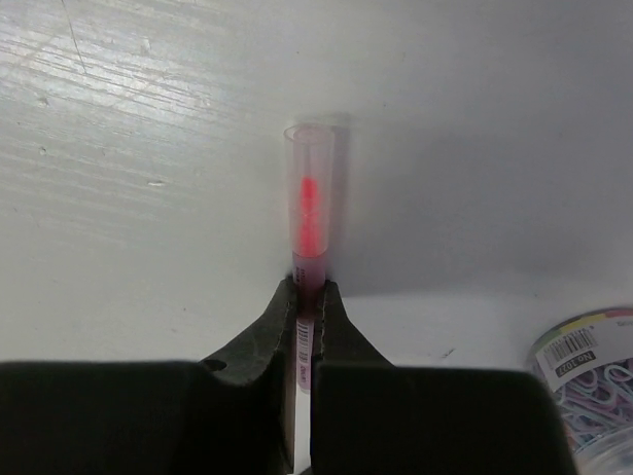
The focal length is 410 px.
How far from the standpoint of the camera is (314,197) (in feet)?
0.40

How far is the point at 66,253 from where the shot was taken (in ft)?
0.47

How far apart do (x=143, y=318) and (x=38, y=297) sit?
1.54 inches

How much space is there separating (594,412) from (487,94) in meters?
0.12

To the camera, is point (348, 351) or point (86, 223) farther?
point (86, 223)

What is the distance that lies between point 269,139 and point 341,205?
0.03 meters

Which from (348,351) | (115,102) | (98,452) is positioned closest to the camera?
(98,452)

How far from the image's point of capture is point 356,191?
12.4 cm

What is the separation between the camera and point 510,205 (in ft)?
0.41

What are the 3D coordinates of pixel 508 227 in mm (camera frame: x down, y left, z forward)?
(-3, -63, 131)

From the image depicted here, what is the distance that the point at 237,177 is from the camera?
12.1cm

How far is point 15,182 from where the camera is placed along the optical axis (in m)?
0.12

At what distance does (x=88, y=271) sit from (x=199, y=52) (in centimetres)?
9.2

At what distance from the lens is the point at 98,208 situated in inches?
5.09

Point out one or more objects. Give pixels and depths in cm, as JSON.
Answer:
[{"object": "pink stick", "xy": [309, 199], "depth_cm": 12.1}]

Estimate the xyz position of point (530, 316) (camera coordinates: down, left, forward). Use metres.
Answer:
(0.031, -0.085, 0.158)

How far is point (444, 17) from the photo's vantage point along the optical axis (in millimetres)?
93

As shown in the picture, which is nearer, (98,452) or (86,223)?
(98,452)
